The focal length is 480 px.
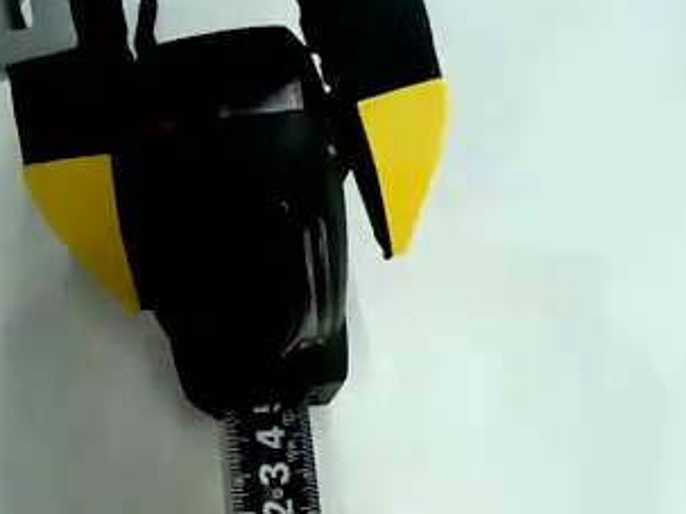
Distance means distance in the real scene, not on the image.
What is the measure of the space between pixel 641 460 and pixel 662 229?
0.342ft

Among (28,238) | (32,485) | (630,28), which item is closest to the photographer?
(32,485)

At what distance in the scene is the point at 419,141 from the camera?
104 mm

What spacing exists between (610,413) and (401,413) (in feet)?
0.244

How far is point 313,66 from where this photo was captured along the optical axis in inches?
3.84

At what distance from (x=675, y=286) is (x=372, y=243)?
0.131 metres

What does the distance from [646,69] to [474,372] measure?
10.05 inches

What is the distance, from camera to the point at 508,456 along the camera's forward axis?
0.130 m

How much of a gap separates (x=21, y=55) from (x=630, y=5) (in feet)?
1.394

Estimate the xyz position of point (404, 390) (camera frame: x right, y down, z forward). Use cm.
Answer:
(1.9, 4.0, 14.0)

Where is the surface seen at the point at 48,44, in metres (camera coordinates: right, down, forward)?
(-0.057, -0.046, 0.076)

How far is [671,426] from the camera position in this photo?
5.35 inches

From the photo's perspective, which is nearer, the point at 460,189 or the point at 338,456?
the point at 338,456

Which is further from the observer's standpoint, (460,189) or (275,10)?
(275,10)

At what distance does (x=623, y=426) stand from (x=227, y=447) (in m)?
0.129

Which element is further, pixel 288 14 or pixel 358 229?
pixel 288 14

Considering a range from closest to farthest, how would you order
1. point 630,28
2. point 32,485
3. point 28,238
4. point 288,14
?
point 32,485 < point 28,238 < point 288,14 < point 630,28

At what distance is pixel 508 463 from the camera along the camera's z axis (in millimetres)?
129

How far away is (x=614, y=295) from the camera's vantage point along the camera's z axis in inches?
6.37

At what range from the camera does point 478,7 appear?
10.41 inches

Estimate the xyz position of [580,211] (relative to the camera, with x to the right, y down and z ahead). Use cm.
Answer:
(9.8, -2.2, 18.1)

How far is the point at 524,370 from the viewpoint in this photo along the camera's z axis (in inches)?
5.71

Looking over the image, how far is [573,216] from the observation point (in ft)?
0.590
